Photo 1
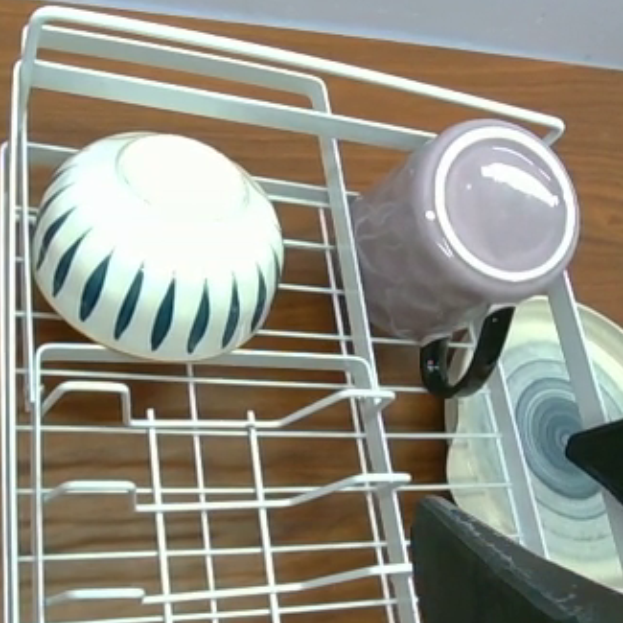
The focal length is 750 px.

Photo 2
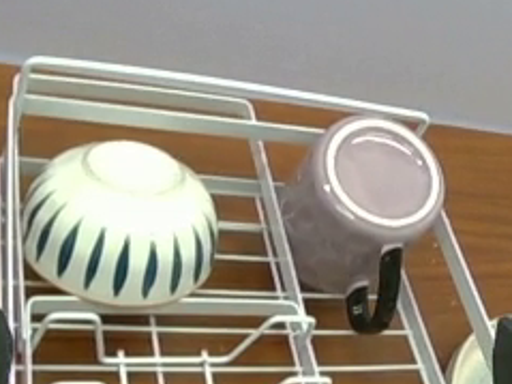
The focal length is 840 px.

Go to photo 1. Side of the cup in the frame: right.
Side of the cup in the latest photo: right.
